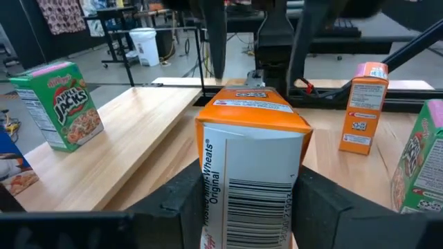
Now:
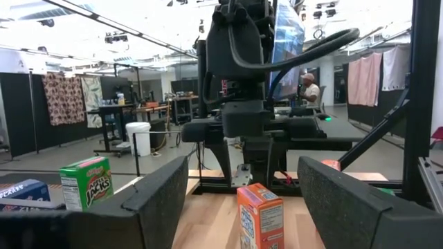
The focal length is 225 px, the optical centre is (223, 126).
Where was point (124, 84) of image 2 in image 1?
out of view
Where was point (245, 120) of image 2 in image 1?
moved
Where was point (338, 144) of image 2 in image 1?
[376, 46]
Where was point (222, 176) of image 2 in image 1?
[229, 84]
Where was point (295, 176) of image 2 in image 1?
[320, 85]
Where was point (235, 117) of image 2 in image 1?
moved
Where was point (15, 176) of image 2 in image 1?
hidden
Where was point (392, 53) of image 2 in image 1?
out of view
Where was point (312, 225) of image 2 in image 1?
[335, 144]
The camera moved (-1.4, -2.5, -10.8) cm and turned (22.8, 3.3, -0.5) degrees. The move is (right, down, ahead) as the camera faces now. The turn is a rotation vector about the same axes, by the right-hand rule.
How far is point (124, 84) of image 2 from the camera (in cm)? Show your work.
Same point in image 1: out of view, so can't triangulate
Depth by eye ≈ 438.7 cm
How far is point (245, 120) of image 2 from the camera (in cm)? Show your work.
Same point in image 1: it moved, so can't triangulate
Depth by eye ≈ 25.1 cm
